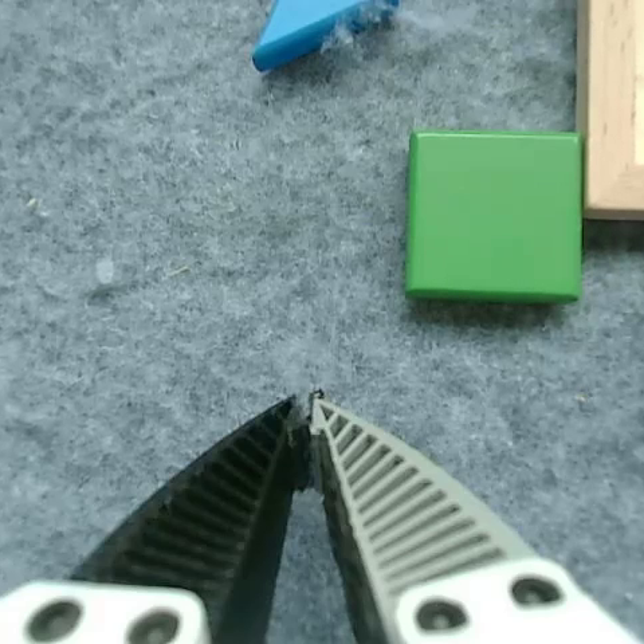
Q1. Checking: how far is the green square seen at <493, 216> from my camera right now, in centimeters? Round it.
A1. 12

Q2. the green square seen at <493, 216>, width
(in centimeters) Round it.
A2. 3

